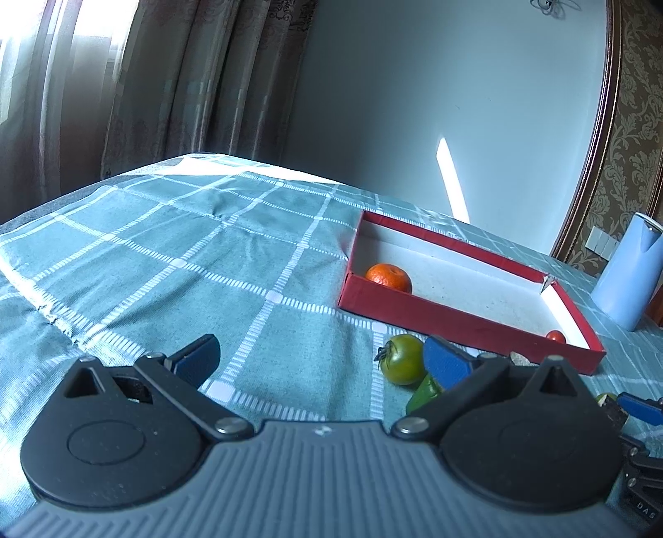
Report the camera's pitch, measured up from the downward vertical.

62 deg.

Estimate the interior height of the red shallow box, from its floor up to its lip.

3.1 centimetres.

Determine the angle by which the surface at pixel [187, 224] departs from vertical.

90 deg.

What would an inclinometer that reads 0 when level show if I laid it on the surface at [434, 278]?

1 deg.

